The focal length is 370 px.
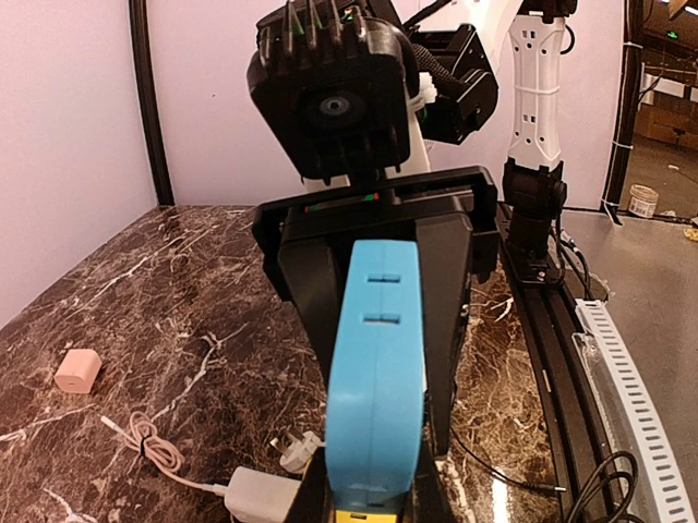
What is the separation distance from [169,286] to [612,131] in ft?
2.759

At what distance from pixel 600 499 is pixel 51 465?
15.24 inches

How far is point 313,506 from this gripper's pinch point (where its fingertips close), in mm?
32

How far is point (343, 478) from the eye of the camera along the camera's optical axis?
0.200 feet

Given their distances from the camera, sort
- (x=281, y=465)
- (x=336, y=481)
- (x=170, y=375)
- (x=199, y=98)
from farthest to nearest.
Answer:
(x=199, y=98) → (x=170, y=375) → (x=281, y=465) → (x=336, y=481)

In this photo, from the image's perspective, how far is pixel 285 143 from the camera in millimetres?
98

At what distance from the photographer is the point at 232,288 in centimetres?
48.0

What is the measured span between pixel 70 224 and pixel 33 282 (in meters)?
0.136

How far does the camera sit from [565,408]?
0.923 ft

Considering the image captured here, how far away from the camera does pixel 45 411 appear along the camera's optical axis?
28.6 centimetres

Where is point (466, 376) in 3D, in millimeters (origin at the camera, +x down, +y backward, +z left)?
(108, -331, -120)

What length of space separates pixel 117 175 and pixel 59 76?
256mm

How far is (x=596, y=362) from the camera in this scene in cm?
31.9

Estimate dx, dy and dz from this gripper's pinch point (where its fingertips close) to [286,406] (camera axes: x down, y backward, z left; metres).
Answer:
(0.073, -0.220, 0.050)

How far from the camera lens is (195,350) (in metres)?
0.378

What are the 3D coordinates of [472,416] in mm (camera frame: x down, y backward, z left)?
(133, -291, -115)

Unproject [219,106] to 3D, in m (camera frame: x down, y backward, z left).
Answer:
(-0.339, -0.733, 0.260)

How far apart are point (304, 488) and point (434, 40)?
26.7 cm

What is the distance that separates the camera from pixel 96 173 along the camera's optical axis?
632mm

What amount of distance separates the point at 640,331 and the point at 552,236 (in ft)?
0.778

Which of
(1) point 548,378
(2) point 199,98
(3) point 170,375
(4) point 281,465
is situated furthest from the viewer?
(2) point 199,98

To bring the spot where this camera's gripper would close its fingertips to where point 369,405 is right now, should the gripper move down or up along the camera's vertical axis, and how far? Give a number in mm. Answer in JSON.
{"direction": "up", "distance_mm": 30}

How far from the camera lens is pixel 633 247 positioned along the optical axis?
523 millimetres

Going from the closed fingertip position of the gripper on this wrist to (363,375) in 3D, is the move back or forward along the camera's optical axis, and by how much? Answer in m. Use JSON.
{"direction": "back", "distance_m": 0.030}

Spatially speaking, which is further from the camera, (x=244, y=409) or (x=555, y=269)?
(x=555, y=269)

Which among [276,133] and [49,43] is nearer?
[276,133]

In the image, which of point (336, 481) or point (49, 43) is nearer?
point (336, 481)
